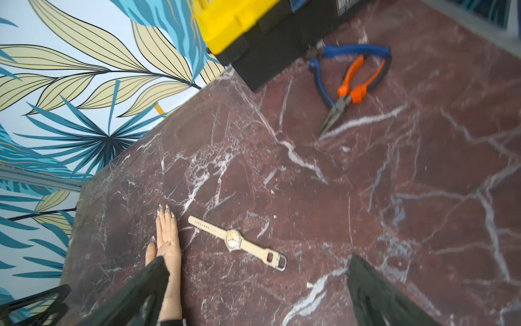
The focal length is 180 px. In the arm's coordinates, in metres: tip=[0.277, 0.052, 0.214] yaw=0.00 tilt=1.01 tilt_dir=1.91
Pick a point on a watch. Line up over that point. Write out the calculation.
Watch: at (233, 239)
Spot straight below the gripper: (325, 261)
Gap right in the image ~ -0.153 m
Gap up in the image ~ 0.031 m
Image right, in the arm's axes = (cos(yaw), sin(yaw)) = (cos(0.00), sin(0.00)) = (1.000, 0.000)
Image up, in the arm's axes = (-sin(yaw), cos(yaw)) = (0.000, 1.000)
Move = gap right * image right + gap up * image up = -0.153 * (1.000, 0.000) + 0.031 * (0.000, 1.000) = (-0.153, 0.031) m
Goal = tip + move = (0.277, 0.052) + (-0.153, 0.031) = (0.124, 0.083) m
Distance to move = sqrt((-0.153)**2 + 0.031**2) = 0.156 m
Lined up before moving (within 0.02 m)? 0.156 >= 0.02, so no
